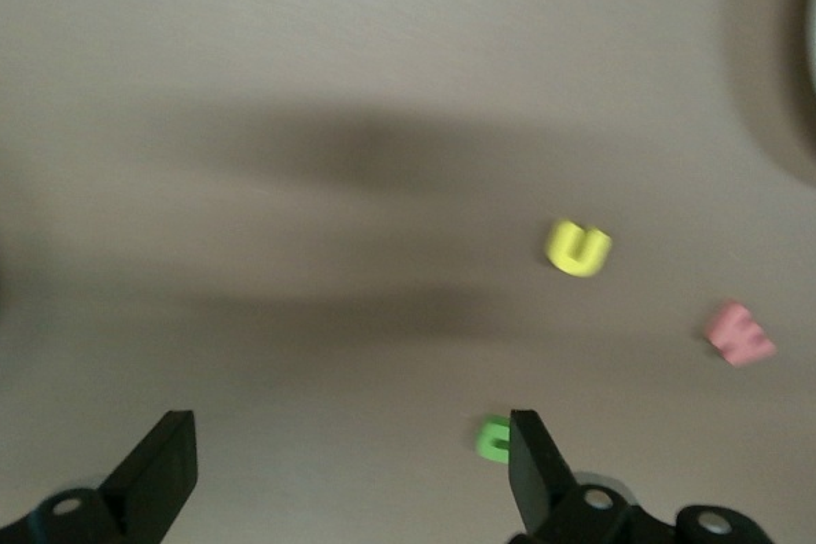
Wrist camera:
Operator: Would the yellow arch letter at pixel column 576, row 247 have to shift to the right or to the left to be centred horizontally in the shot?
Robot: left
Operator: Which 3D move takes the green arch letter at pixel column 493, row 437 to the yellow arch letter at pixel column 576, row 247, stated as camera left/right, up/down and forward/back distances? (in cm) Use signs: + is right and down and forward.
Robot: (3.5, -10.5, -2.9)
